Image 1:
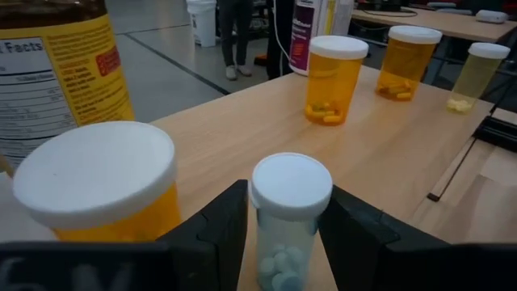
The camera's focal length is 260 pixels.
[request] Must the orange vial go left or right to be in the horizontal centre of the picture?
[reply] Left
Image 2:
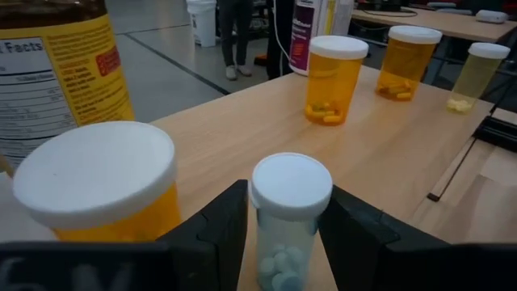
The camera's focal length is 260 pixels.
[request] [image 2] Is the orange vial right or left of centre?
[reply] Right
